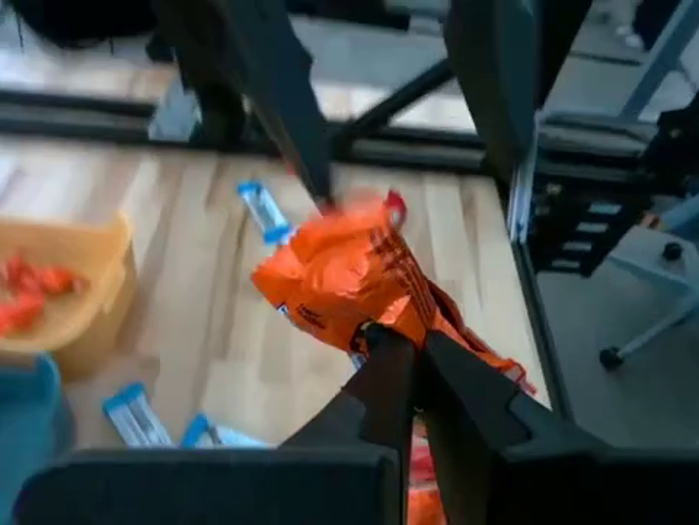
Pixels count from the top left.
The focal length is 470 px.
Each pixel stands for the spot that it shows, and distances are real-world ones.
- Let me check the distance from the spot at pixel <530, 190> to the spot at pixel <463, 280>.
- Roughly 14.7 centimetres
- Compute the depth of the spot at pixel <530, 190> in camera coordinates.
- Roughly 55.9 centimetres
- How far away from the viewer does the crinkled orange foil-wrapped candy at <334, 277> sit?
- Roughly 10.7 centimetres
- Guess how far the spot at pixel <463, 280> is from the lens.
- Roughly 51.7 centimetres
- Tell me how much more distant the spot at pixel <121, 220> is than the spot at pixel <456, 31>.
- Roughly 29.5 centimetres
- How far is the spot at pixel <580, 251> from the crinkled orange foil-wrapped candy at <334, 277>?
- Roughly 71.7 centimetres
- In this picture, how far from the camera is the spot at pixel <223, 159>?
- Roughly 60.2 centimetres
